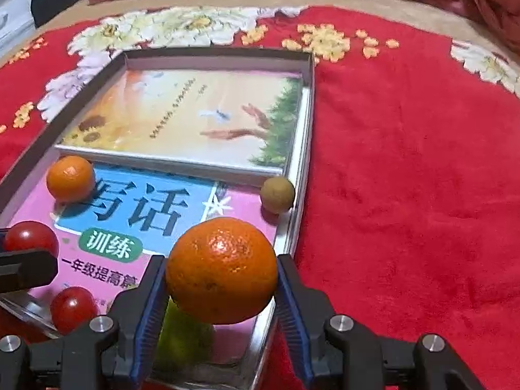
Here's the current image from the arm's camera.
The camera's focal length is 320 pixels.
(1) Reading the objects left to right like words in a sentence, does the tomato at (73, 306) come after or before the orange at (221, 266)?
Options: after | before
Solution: before
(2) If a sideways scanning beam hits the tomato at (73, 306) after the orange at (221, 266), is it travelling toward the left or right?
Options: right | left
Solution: left
